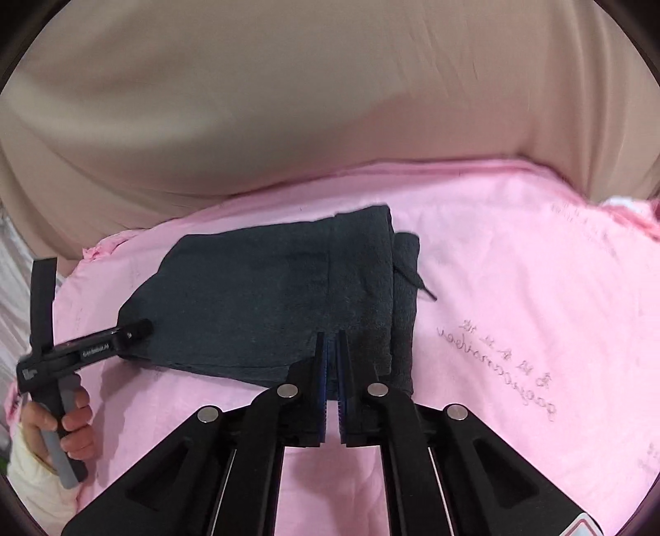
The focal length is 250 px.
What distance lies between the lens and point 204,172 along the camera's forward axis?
29.9 cm

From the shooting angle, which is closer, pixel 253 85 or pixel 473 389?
pixel 473 389

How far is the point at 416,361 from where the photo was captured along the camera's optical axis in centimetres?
19.2

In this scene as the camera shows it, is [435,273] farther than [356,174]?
No

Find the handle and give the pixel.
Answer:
(58, 450)

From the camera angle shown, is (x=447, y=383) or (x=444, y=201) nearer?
(x=447, y=383)

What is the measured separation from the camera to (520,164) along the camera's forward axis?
27.8 centimetres

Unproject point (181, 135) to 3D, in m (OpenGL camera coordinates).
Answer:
(-0.185, 0.170, -0.237)

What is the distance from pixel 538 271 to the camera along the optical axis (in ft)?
0.643

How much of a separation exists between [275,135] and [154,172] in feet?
0.646

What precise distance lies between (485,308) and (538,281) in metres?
0.071

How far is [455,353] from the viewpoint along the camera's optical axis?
0.185m

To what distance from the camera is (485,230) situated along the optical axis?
24.5 centimetres

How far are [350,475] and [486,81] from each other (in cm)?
40.2

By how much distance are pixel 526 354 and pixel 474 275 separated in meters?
0.093

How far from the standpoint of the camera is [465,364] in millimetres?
176

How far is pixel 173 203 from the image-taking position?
13.99 inches

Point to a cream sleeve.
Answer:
[31, 474]

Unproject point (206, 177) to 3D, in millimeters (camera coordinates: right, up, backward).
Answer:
(-178, 137, -310)
